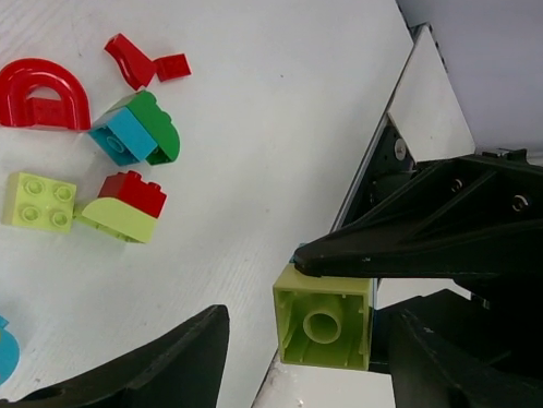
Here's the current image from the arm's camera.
### Suppose I mirror this picture across its horizontal axis. Would the red arch then appear on the right or left?
left

### Pushing the lime brick seen at [38, 203] rightward: does that bring it nearer the image centre?
yes

### On which side of the red arch, left or right as the camera sees it, should a brace go so it doesn't tip when the gripper pushes it sideways?
left

